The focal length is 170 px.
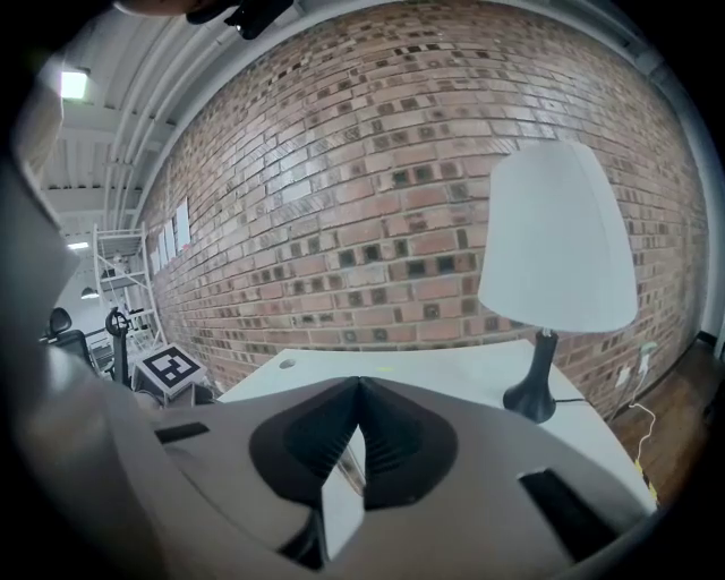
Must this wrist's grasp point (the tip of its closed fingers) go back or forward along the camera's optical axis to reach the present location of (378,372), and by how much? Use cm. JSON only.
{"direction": "forward", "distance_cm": 28.8}

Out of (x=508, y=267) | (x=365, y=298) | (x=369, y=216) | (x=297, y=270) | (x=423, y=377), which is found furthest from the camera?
(x=297, y=270)

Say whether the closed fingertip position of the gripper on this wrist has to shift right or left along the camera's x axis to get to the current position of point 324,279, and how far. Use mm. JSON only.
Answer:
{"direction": "left", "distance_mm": 105}

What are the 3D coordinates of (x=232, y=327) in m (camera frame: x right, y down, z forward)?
(-0.612, 0.191, 0.688)

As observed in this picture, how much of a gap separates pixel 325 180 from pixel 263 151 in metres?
0.323

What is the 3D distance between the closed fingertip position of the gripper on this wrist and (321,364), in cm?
41.1

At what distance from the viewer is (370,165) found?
1.328 ft

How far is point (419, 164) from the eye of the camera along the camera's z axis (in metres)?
0.372

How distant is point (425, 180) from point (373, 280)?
29.6cm

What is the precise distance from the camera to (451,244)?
1.285 ft

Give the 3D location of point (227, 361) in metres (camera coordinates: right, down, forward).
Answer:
(-0.766, 0.423, 0.780)

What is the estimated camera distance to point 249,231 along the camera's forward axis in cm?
55.4

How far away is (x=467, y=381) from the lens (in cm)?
29.1

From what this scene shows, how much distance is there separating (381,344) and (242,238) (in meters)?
0.634

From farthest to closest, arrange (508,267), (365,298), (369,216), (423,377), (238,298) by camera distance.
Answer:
1. (238,298)
2. (365,298)
3. (369,216)
4. (423,377)
5. (508,267)

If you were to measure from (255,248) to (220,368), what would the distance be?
0.865m

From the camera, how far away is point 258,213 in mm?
529

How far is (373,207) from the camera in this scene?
428 mm

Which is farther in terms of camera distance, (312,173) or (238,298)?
(238,298)

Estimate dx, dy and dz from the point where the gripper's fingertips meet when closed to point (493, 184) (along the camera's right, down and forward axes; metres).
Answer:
(0.169, -0.181, 0.055)

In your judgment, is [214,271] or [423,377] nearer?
[423,377]

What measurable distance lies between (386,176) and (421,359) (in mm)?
486

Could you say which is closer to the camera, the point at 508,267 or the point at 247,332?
the point at 508,267

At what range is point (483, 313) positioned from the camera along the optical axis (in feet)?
1.299

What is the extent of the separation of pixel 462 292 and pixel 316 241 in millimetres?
431

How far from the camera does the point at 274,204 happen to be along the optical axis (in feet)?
1.657

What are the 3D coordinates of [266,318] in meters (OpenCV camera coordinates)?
(-0.366, 0.120, 0.605)
